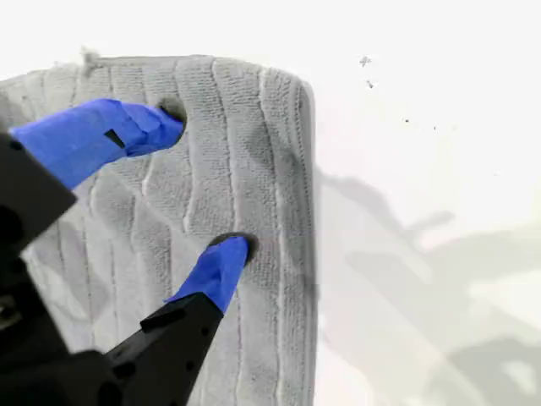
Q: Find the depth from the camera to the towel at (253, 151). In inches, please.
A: 6.4 in
